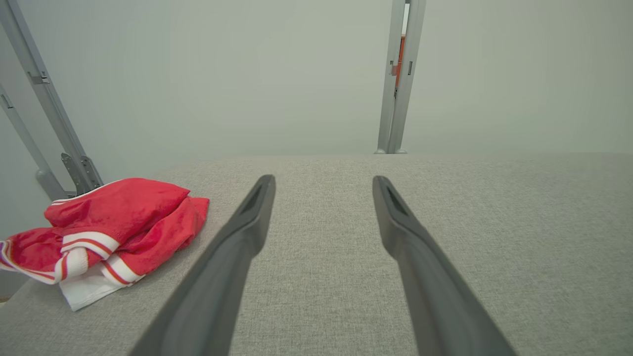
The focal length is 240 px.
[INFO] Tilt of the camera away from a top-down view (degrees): 58 degrees
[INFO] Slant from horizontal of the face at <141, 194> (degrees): 23 degrees
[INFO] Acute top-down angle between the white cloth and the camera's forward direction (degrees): 57 degrees
